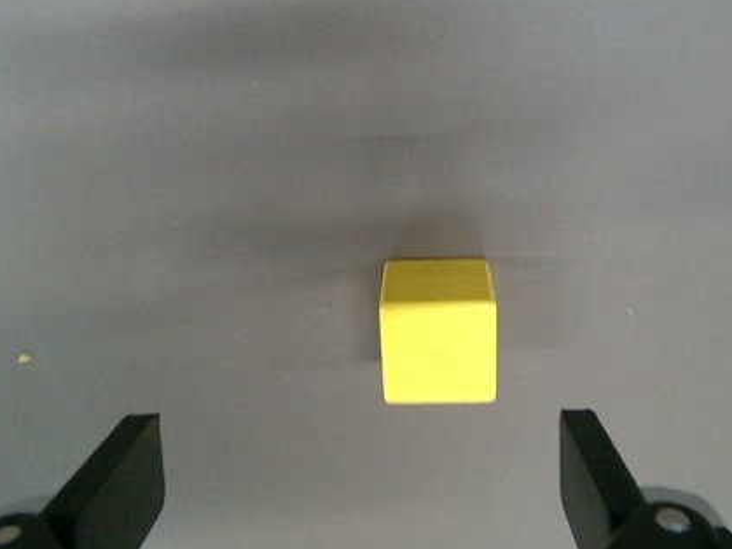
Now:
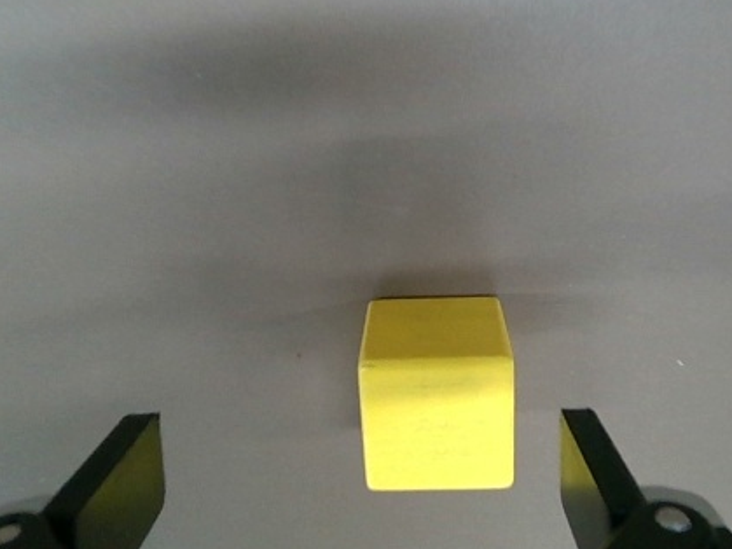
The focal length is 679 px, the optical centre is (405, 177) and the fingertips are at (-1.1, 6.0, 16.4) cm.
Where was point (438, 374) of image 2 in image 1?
[439, 316]
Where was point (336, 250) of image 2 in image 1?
[355, 210]
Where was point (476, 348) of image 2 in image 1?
[468, 297]
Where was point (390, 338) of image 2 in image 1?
[402, 289]
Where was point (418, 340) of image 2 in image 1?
[424, 289]
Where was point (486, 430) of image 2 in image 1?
[474, 357]
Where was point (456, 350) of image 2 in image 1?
[454, 298]
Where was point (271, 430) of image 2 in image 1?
[307, 363]
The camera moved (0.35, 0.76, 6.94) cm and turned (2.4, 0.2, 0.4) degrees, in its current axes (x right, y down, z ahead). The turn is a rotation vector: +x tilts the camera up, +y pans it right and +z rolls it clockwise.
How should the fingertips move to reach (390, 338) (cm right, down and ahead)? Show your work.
Match in image 1: (402, 289)
Lens distortion: small
With the camera's turn undone = (402, 289) rotated by (-2.4, -0.2, -0.4) degrees = (400, 318)
Parallax in y = 318 − 338 = -20 px
Pixels from centre = 318 − 177 = 141 px
Depth = (focal length × move down − pixels from centre × move ahead) ÷ parallax = (679 × 0.76 − 141 × 6.94) ÷ (-20) = (516.04 − 978.54) ÷ (-20) = -462.5 ÷ (-20) = 23.1 cm
Right of the camera = (x − centre x) × depth ÷ focal length = (390 − 405) × 23.1 ÷ 679 = -0.5 cm
Down from the camera = (y − centre y) × depth ÷ focal length = (338 − 177) × 23.1 ÷ 679 = 5.5 cm
From the fingertips = (right, down, depth) − fingertips = (-0.5, 5.5, 23.1) − (-1.1, 6.0, 16.4) = (0.6, -0.5, 6.7) cm
Would the fingertips close on that exact spot? no
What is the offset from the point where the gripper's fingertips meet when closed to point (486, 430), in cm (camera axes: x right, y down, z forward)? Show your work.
Match in image 1: (474, 357)
Lens distortion: small
With the camera's turn undone = (474, 357) rotated by (-2.4, -0.2, -0.4) degrees = (474, 387)
Parallax in y = 387 − 430 = -43 px
Pixels from centre = 387 − 177 = 210 px
Depth = (focal length × move down − pixels from centre × move ahead) ÷ parallax = (679 × 0.76 − 210 × 6.94) ÷ (-43) = (516.04 − 1457.4) ÷ (-43) = -941.36 ÷ (-43) = 21.9 cm
Right of the camera = (x − centre x) × depth ÷ focal length = (486 − 405) × 21.9 ÷ 679 = 2.6 cm
Down from the camera = (y − centre y) × depth ÷ focal length = (430 − 177) × 21.9 ÷ 679 = 8.2 cm
From the fingertips = (right, down, depth) − fingertips = (2.6, 8.2, 21.9) − (-1.1, 6.0, 16.4) = (3.7, 2.2, 5.5) cm
Would the fingertips close on that exact spot? no
